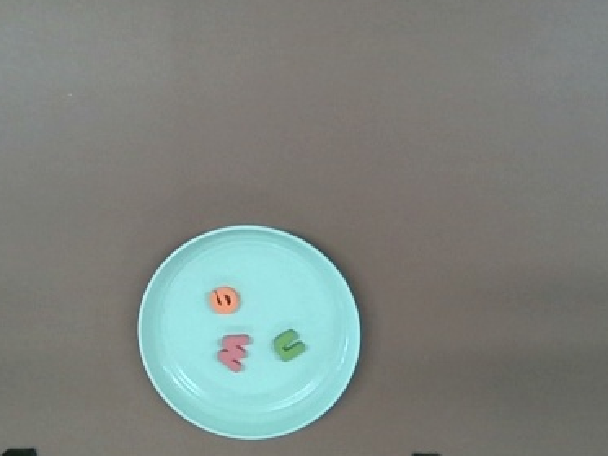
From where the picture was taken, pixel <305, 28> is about 21.3 inches away.
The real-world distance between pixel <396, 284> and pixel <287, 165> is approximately 5.7 inches.
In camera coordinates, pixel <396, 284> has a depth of 22.6 inches.
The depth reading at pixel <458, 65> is 21.4 inches.
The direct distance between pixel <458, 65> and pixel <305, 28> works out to 5.3 inches.
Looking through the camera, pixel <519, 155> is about 21.9 inches away.
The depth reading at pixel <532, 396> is 23.1 inches.
